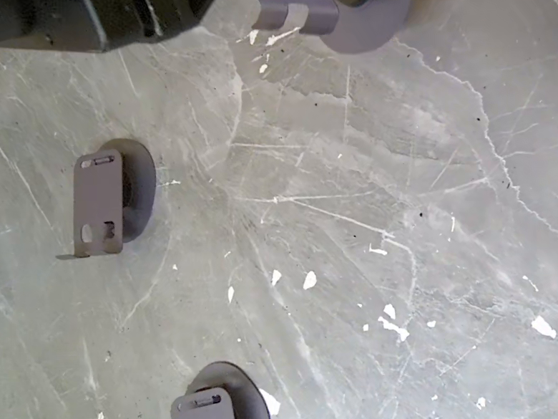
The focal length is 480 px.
1. Find the real distance, not the image one, between pixel 508,107 and pixel 446,5. (in centimeters)
The distance is about 8.0 centimetres.
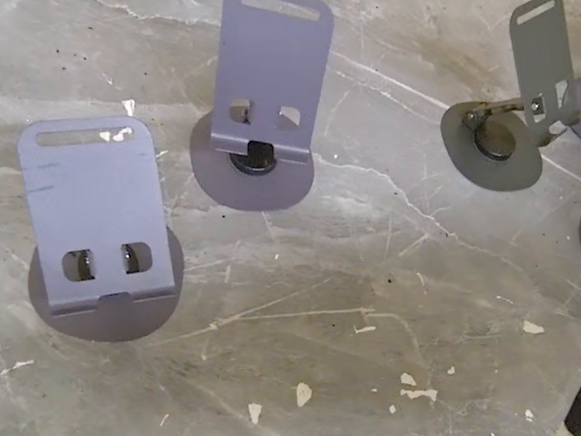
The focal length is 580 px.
2. Find the real distance, not the image one, between pixel 437,45 and pixel 420,16. (in centimeters)
The distance is about 3.2 centimetres.
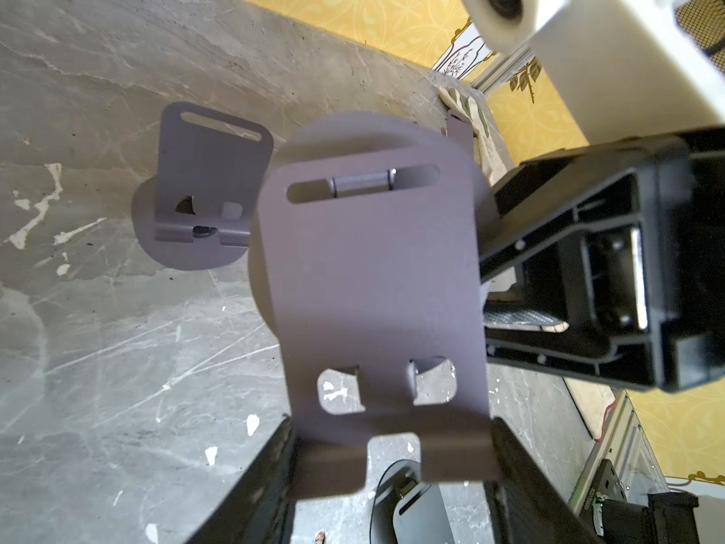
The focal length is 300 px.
3. Find the real distance, not the image one, between pixel 395,459 and pixel 237,105. (in centimeters)
The distance is about 36.4 centimetres.
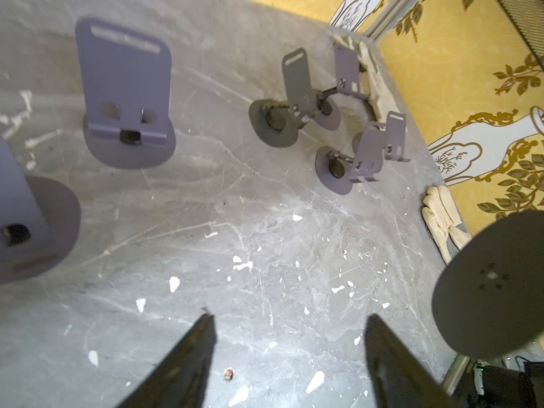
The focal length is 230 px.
4. Find the real distance, not the image one, between pixel 440,379 and pixel 526,117. (in centimeters)
The distance is about 54.6 centimetres.
